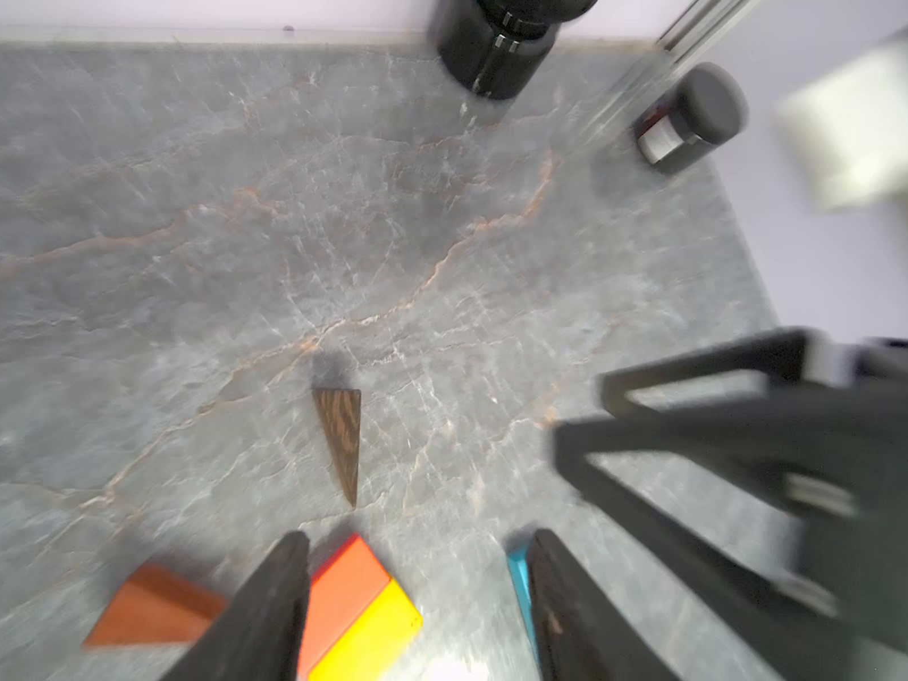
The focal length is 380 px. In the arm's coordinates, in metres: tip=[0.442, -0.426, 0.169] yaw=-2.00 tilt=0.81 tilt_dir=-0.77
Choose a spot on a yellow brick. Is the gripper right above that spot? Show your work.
Yellow brick: at (370, 646)
Where the gripper would land: (329, 493)
Gap right in the picture ~ 0.023 m
Gap up in the picture ~ -0.073 m
Picture right, in the arm's axes = (cos(yaw), sin(yaw)) = (cos(-2.00), sin(-2.00)) = (-0.416, -0.909)
Picture up, in the arm's axes = (-sin(yaw), cos(yaw)) = (0.909, -0.416)
Move = gap right * picture right + gap up * picture up = 0.023 * (-0.416, -0.909) + (-0.073) * (0.909, -0.416) = (-0.076, 0.009) m
Goal = tip + move = (0.442, -0.426) + (-0.076, 0.009) = (0.366, -0.417) m
Length of the move = sqrt((-0.076)**2 + 0.009**2) = 0.077 m
Lined up (within 0.02 m)? 0.077 >= 0.02, so no
